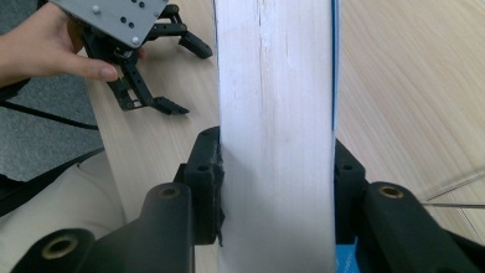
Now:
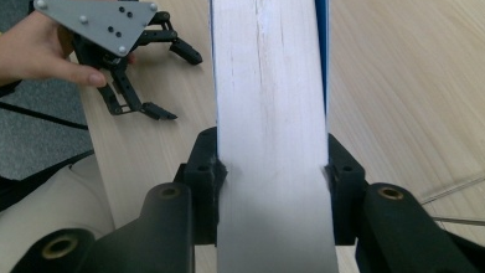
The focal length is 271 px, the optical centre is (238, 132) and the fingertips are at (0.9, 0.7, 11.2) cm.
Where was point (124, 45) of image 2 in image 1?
[137, 36]
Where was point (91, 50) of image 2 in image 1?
[101, 43]
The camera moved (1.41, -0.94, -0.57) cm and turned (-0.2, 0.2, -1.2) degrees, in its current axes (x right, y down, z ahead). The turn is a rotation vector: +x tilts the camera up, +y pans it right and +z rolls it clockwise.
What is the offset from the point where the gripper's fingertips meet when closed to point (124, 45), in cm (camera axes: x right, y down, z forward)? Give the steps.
In image 1: (137, 36)
Lens distortion: small
Without the rotation = (137, 36) rotated by (0.2, -0.2, 1.2) degrees = (138, 33)
Disparity in x = 138 - 124 = 14 px
Pixels from centre = 138 - 238 = -100 px
Depth = (focal length * move right - pixels from centre * move ahead) / disparity = (271 * 1.41 - (-100) * (-0.57)) / 14 = (382.11 - 57) / 14 = 325.11 / 14 = 23.2 cm
Right of the camera = (x - centre x) * depth / focal length = (124 - 238) * 23.2 / 271 = -9.8 cm
Down from the camera = (y - centre y) * depth / focal length = (45 - 132) * 23.2 / 271 = -7.4 cm
Offset = (right, down, depth) - fingertips = (-9.8, -7.4, 23.2) - (0.9, 0.7, 11.2) = (-10.7, -8.1, 12.0) cm
If I closed now, would that point be between the fingertips? no
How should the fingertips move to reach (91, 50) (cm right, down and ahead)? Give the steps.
In image 1: (101, 43)
Lens distortion: small
Without the rotation = (101, 43) rotated by (0.2, -0.2, 1.2) degrees = (102, 39)
Disparity in x = 102 - 91 = 11 px
Pixels from centre = 102 - 238 = -136 px
Depth = (focal length * move right - pixels from centre * move ahead) / disparity = (271 * 1.41 - (-136) * (-0.57)) / 11 = (382.11 - 77.52) / 11 = 304.59 / 11 = 27.7 cm
Right of the camera ~ -15.3 cm
Down from the camera ~ -8.4 cm
Offset = (right, down, depth) - fingertips = (-15.3, -8.4, 27.7) - (0.9, 0.7, 11.2) = (-16.2, -9.1, 16.5) cm
If I closed now, would that point be between the fingertips? no
